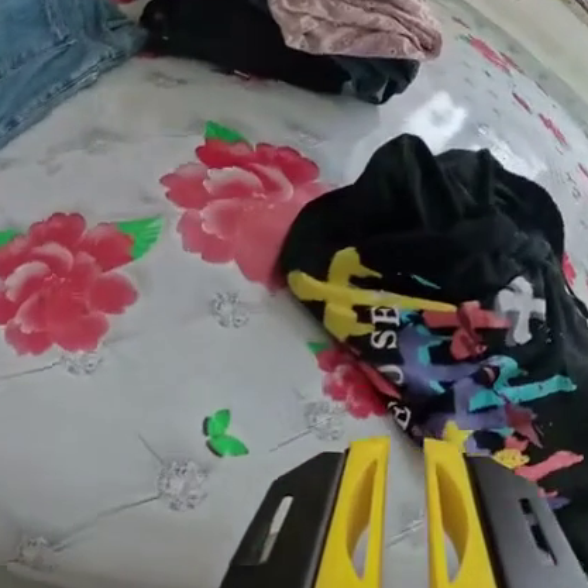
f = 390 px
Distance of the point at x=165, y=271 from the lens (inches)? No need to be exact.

roughly 13 in

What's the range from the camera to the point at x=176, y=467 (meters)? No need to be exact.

roughly 0.25 m

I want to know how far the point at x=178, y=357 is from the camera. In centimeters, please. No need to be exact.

roughly 30 cm

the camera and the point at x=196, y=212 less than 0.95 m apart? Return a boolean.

true

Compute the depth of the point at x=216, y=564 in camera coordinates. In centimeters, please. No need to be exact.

roughly 23 cm

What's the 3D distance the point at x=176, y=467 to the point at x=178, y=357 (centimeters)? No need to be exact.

roughly 8 cm

